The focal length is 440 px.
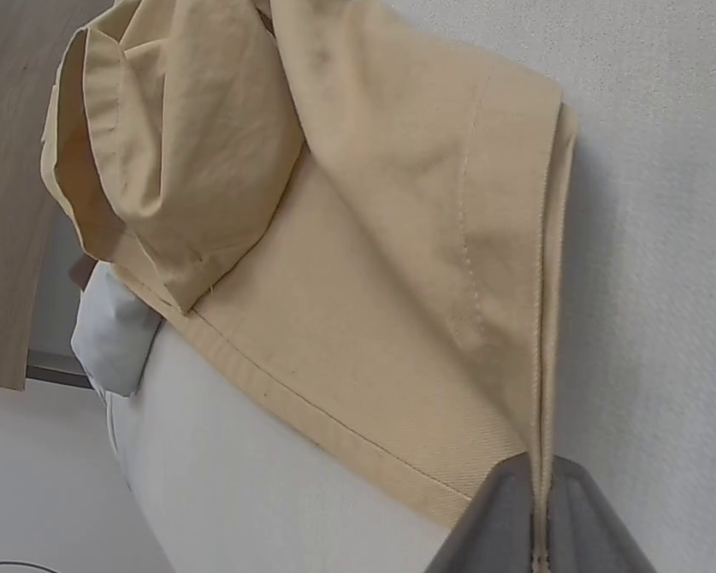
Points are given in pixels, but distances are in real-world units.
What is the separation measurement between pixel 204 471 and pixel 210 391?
0.166 ft

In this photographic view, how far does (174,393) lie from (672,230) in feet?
1.136

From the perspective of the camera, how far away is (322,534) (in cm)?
17.5

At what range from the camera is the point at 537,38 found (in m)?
0.126

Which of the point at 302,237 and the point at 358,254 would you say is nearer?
the point at 358,254

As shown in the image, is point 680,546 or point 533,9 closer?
point 680,546

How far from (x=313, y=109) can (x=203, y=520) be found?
0.259 m

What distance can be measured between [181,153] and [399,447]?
14.8 cm

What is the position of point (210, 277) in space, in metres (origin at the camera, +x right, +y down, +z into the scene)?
(-0.076, -0.004, 0.237)

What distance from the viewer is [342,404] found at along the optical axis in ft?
0.520

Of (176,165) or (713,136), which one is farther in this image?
(176,165)

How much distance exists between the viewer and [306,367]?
17.8cm

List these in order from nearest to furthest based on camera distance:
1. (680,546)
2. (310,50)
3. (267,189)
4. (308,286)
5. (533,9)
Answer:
(680,546)
(533,9)
(310,50)
(308,286)
(267,189)

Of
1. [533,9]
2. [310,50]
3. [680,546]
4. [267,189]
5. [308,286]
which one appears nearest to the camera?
[680,546]

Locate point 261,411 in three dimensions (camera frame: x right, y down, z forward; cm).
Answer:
(-4.9, 6.0, 22.5)

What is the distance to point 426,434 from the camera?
12.7 centimetres

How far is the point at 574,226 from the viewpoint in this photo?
10.5 centimetres

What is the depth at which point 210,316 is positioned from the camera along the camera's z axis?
0.240m

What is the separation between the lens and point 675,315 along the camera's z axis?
8.0 centimetres

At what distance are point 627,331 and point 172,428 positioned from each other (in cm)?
33.7

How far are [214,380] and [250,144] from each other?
14.8 centimetres

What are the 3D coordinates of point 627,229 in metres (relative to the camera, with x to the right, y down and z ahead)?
(0.064, -0.013, 0.092)

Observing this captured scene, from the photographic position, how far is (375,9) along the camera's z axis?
0.148 meters
